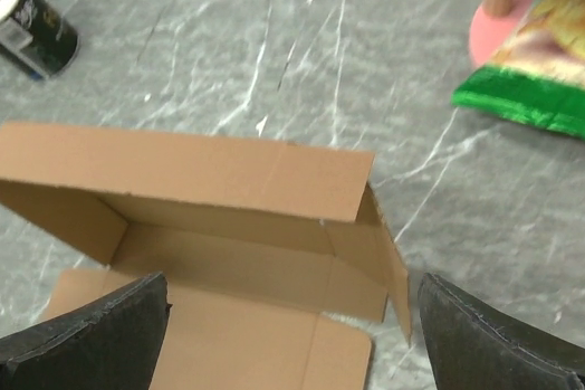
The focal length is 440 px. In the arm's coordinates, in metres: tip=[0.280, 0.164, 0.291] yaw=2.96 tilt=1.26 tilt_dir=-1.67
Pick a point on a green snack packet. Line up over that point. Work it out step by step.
Green snack packet: at (573, 73)
Where the gripper would land: (383, 359)
Offset right in the picture ≈ 0.173 m
Offset up in the picture ≈ 0.208 m
Picture right, in the arm's axes = (cos(yaw), sin(yaw)) = (cos(2.96), sin(2.96)) = (-0.984, 0.181)
Picture up, in the arm's axes = (-sin(yaw), cos(yaw)) = (-0.181, -0.984)
Move = offset right × picture right + offset up × picture up = 0.173 × (-0.984, 0.181) + 0.208 × (-0.181, -0.984) = (-0.208, -0.173) m
Goal = tip + move = (0.280, 0.164) + (-0.208, -0.173) = (0.072, -0.009) m
Distance to move = √((-0.208)² + (-0.173)²) = 0.271 m
Lined up before moving (within 0.02 m)? 0.271 ≥ 0.02, so no
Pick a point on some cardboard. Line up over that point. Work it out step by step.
Cardboard: at (266, 232)
Where the gripper would land: (383, 359)
Offset right in the picture ≈ -0.105 m
Offset up in the picture ≈ 0.120 m
Picture right, in the arm's axes = (cos(yaw), sin(yaw)) = (cos(2.96), sin(2.96)) = (-0.984, 0.181)
Picture up, in the arm's axes = (-sin(yaw), cos(yaw)) = (-0.181, -0.984)
Move = offset right × picture right + offset up × picture up = -0.105 × (-0.984, 0.181) + 0.120 × (-0.181, -0.984) = (0.082, -0.137) m
Goal = tip + move = (0.280, 0.164) + (0.082, -0.137) = (0.362, 0.027) m
Distance to move = √(0.082² + (-0.137)²) = 0.160 m
Lined up before moving (within 0.02 m)? 0.160 ≥ 0.02, so no
